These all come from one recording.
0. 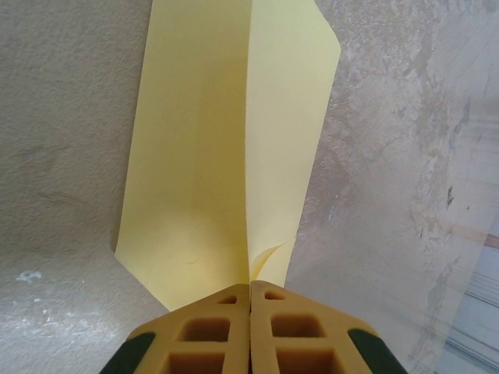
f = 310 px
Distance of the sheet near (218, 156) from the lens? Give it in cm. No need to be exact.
From where the picture was taken, the sheet near (218, 156) is about 11 cm away.
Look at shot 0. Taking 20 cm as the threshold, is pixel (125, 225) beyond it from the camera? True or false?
False.
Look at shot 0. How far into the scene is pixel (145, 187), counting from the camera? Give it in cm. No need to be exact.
Looking through the camera, pixel (145, 187) is about 10 cm away.
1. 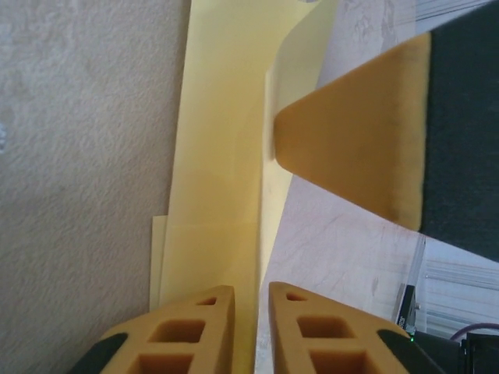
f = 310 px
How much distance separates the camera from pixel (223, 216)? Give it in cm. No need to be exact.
Pixel (223, 216) sits 10 cm from the camera.
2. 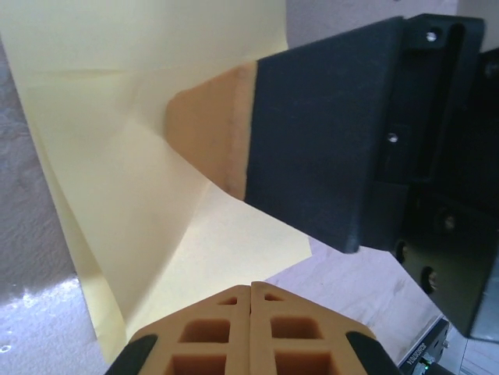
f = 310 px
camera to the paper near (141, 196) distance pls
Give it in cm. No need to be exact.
The paper near (141, 196) sits 10 cm from the camera.
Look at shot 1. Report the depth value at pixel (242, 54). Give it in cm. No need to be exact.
The distance between the lens and pixel (242, 54) is 11 cm.
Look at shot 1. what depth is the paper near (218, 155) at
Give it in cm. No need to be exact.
Along the camera's viewing axis, the paper near (218, 155) is 10 cm out.
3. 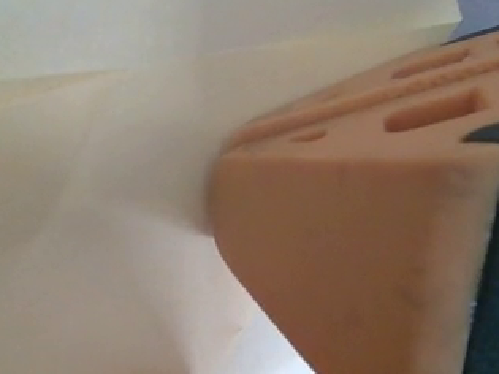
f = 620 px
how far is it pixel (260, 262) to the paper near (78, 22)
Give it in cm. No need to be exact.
The vector from pixel (260, 262) to the paper near (78, 22) has a length of 3 cm.
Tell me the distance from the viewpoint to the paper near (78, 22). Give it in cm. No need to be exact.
From where the picture was taken, the paper near (78, 22) is about 7 cm away.
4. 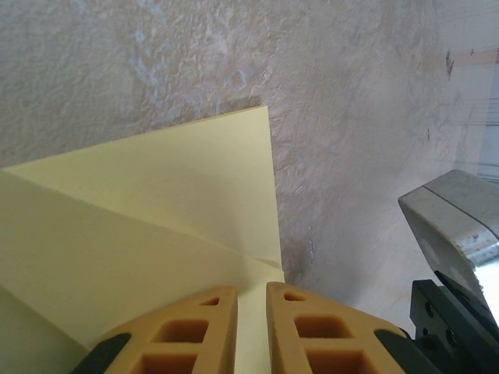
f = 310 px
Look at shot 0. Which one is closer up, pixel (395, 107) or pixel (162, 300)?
In the depth comparison of pixel (395, 107) and pixel (162, 300), the closer one is pixel (162, 300).
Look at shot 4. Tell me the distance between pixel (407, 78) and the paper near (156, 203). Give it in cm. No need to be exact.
The Euclidean distance from pixel (407, 78) to the paper near (156, 203) measures 19 cm.
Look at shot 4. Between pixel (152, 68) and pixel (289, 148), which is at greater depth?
Depth comparison of pixel (152, 68) and pixel (289, 148): the farther is pixel (289, 148).
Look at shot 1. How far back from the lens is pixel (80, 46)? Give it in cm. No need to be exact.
Pixel (80, 46) appears at a camera distance of 6 cm.
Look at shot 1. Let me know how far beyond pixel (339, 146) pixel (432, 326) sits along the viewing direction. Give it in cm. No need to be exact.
Pixel (432, 326) is farther from the camera than pixel (339, 146) by 62 cm.
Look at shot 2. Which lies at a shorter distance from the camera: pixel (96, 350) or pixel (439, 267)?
Comparing how far pixel (96, 350) and pixel (439, 267) are from the camera, the nearer is pixel (439, 267).
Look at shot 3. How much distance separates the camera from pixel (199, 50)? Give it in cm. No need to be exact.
Judging by eye, pixel (199, 50) is 8 cm from the camera.
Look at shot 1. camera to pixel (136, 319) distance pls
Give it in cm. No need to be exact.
The camera sees pixel (136, 319) at a depth of 7 cm.
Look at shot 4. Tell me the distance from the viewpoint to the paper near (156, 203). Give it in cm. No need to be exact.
The range from the camera to the paper near (156, 203) is 7 cm.
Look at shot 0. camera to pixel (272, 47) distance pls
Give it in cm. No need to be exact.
The depth of pixel (272, 47) is 12 cm.
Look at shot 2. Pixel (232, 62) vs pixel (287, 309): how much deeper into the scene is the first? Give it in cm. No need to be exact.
The camera's distance to pixel (232, 62) is greater than its distance to pixel (287, 309) by 4 cm.
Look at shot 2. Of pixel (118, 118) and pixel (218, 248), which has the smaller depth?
Of pixel (118, 118) and pixel (218, 248), the lower depth value goes to pixel (118, 118).
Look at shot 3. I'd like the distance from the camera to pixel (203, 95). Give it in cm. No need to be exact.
Pixel (203, 95) is at a depth of 8 cm.
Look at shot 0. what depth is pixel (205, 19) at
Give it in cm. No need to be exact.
The z-distance from the camera to pixel (205, 19) is 10 cm.
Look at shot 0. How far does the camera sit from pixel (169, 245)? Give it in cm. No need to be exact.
The distance between the lens and pixel (169, 245) is 11 cm.
